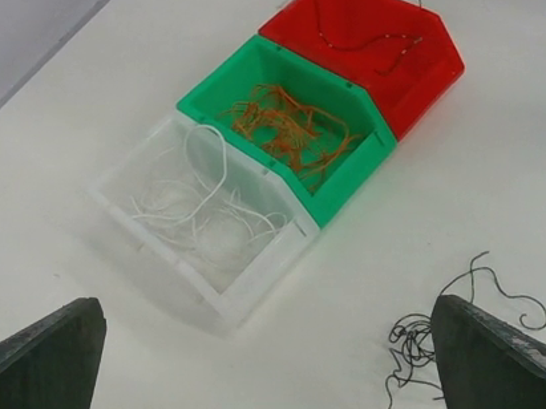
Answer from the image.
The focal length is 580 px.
Q1. What's the z-distance of the surface at (259, 340) from the camera?
A) 20 inches
B) 32 inches
A1. A

Q2. What is the range offset of the surface at (367, 399) behind the surface at (37, 337)?
A) 29 inches
B) 14 inches
A2. B

Q3. The surface at (266, 404) is how far from the camera?
A) 28 inches
B) 19 inches
A3. B

Q4. Give an estimate of the distance between the surface at (367, 399) and the surface at (266, 404).
A) 7 inches
B) 3 inches
C) 13 inches
D) 2 inches
A4. B

Q5. Please tell me the depth of the surface at (279, 339) as seen from the camera.
A) 20 inches
B) 37 inches
C) 69 inches
D) 11 inches
A5. A

